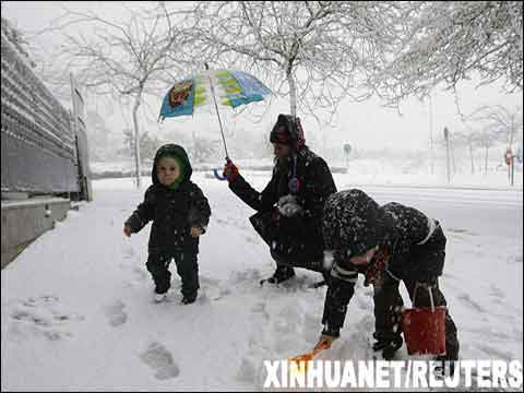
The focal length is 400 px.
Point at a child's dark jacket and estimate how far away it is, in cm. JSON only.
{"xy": [171, 210], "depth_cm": 216.7}
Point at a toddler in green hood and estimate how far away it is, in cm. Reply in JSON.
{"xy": [173, 222], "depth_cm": 219.2}
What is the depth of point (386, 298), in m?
2.13
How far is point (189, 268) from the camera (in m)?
2.29
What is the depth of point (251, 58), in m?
2.77
